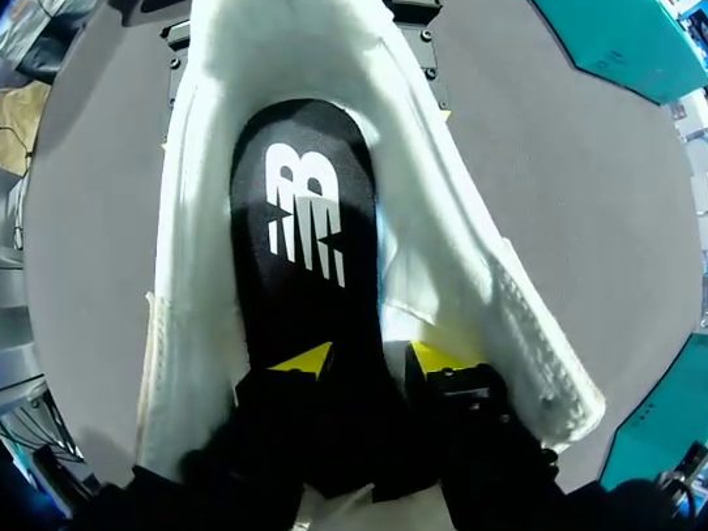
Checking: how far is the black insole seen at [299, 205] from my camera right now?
106 mm

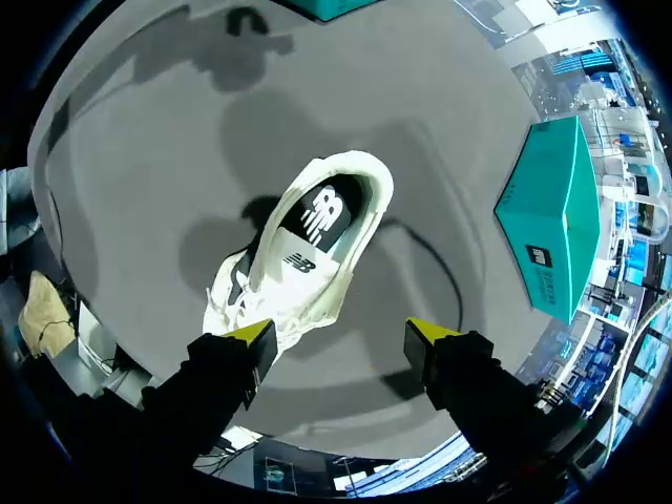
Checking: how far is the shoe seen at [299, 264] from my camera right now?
172 mm

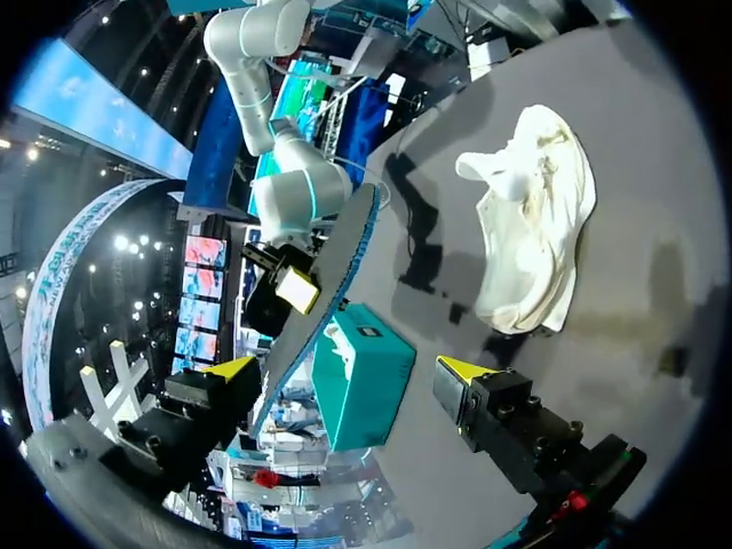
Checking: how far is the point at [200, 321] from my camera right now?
5950 mm

